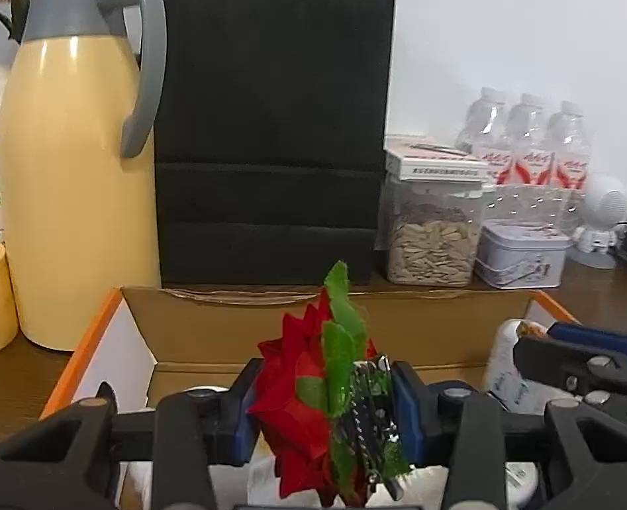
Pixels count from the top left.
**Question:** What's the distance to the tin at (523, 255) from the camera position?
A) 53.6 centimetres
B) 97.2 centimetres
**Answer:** A) 53.6 centimetres

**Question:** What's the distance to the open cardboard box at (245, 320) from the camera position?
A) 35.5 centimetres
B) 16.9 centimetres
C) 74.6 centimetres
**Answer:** A) 35.5 centimetres

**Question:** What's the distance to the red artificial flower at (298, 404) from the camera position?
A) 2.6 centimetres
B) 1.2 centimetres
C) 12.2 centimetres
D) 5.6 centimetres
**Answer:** C) 12.2 centimetres

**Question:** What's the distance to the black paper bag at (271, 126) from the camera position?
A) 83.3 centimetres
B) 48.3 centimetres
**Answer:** B) 48.3 centimetres

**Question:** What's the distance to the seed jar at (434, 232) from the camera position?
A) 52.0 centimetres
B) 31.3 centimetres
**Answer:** A) 52.0 centimetres

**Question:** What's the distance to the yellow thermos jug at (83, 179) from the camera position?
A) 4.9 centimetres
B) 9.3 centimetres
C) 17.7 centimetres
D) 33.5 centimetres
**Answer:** D) 33.5 centimetres

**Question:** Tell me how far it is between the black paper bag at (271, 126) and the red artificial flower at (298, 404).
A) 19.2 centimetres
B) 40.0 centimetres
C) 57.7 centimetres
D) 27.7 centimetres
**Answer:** B) 40.0 centimetres

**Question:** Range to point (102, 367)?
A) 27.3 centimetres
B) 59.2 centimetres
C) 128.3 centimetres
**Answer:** A) 27.3 centimetres

